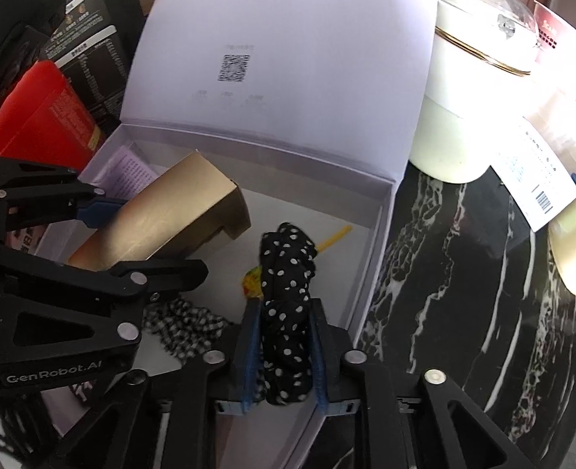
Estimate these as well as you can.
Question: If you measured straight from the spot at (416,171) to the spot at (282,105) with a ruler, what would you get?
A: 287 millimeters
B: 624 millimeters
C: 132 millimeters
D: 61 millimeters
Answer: C

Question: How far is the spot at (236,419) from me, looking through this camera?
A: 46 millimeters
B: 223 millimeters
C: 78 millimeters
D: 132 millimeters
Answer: D

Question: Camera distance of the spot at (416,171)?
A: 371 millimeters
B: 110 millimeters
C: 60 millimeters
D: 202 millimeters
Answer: D

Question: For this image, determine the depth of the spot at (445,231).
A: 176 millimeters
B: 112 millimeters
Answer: A

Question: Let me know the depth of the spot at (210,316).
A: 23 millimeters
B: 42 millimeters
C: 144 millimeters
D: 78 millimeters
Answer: C

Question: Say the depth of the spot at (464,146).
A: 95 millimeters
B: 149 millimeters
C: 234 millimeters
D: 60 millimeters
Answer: B

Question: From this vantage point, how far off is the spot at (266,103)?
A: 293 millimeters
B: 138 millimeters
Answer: B

